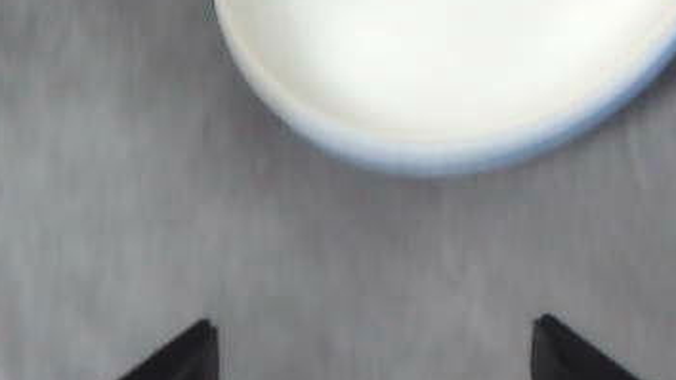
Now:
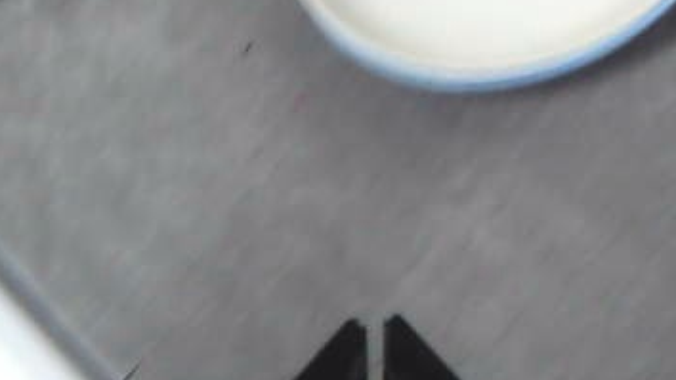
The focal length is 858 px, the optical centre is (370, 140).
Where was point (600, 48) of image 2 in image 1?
[590, 115]
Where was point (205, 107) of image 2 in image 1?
[169, 199]
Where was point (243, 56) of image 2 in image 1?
[205, 138]
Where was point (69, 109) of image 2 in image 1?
[29, 208]
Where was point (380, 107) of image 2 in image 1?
[356, 190]
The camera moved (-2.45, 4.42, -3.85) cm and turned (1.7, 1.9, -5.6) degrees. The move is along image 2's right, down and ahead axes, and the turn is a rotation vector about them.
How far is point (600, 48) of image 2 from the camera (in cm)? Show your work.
Match in image 1: (590, 115)
Lens distortion: small
Without the rotation = (590, 115) rotated by (-1.7, -1.9, 5.6) degrees = (560, 161)
Shift in y = 161 - 48 = 113 px
Pixels from centre = 161 - 140 = 21 px
Depth = (focal length * move down - pixels from centre * move ahead) / shift = (858 * 4.42 - 21 * (-3.85)) / 113 = (3792.36 - (-80.85)) / 113 = 3873.21 / 113 = 34.3 cm
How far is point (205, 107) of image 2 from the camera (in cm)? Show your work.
Match in image 1: (169, 199)
Lens distortion: small
Without the rotation = (169, 199) rotated by (-1.7, -1.9, 5.6) degrees = (132, 204)
Shift in y = 204 - 107 = 97 px
Pixels from centre = 204 - 140 = 64 px
Depth = (focal length * move down - pixels from centre * move ahead) / shift = (858 * 4.42 - 64 * (-3.85)) / 97 = (3792.36 - (-246.4)) / 97 = 4038.76 / 97 = 41.6 cm
